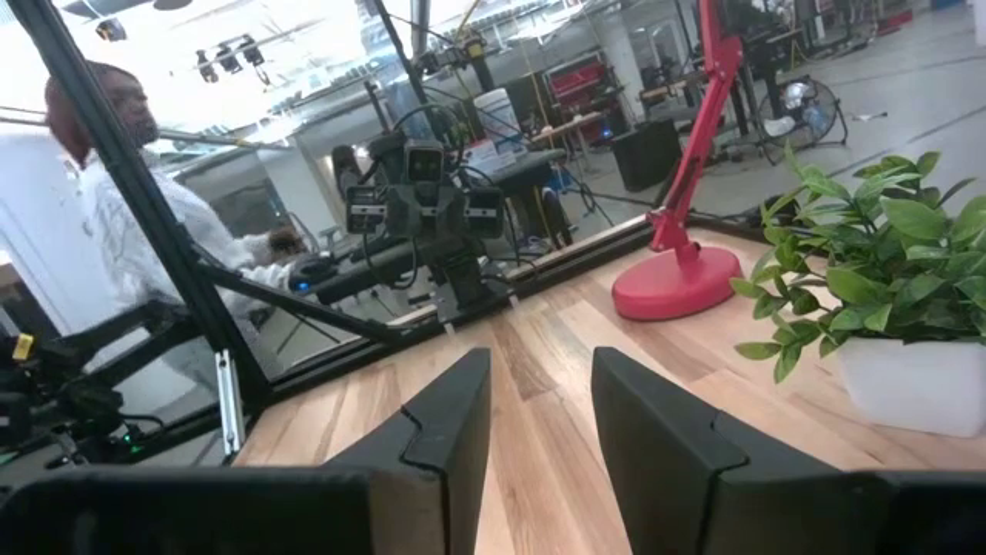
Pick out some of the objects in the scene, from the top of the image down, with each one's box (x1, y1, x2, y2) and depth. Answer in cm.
1. red desk lamp: [612, 0, 743, 321], 55.8 cm
2. black bin: [612, 119, 682, 191], 472.7 cm
3. green potted plant: [732, 151, 986, 436], 25.7 cm

